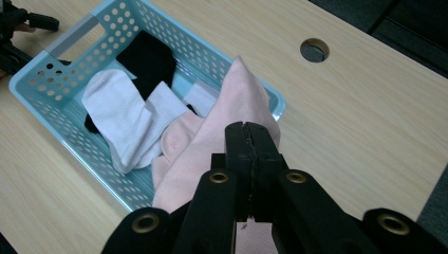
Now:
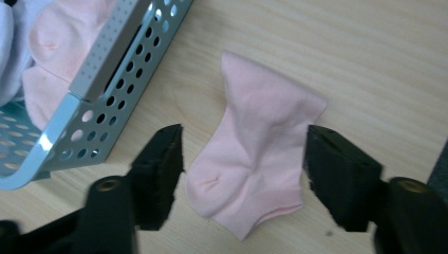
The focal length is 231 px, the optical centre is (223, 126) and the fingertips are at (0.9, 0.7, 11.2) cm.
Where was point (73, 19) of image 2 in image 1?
[189, 130]
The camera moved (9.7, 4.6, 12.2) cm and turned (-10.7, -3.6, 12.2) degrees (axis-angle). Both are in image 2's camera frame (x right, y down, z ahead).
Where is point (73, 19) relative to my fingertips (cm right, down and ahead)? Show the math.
Same point in image 1: (189, 130)
Lens distortion: small
Without the rotation = (189, 130) rotated by (10.7, 3.6, -12.2) degrees = (200, 93)
Parallax in x = 200 − 73 = 127 px
Pixels from centre = 200 − 223 = -23 px
Depth = (focal length × move right − pixels from centre × move ahead) / parallax = (231 × 9.7 − (-23) × 12.2) / 127 = (2240.7 − (-280.6)) / 127 = 2521.3 / 127 = 19.9 cm
Right of the camera ≈ -13.2 cm
Down from the camera ≈ -9.3 cm
From the fingertips = (right, down, depth) − fingertips = (-13.2, -9.3, 19.9) − (0.9, 0.7, 11.2) = (-14.1, -10.0, 8.7) cm
If I closed now, would that point be between the fingertips? no
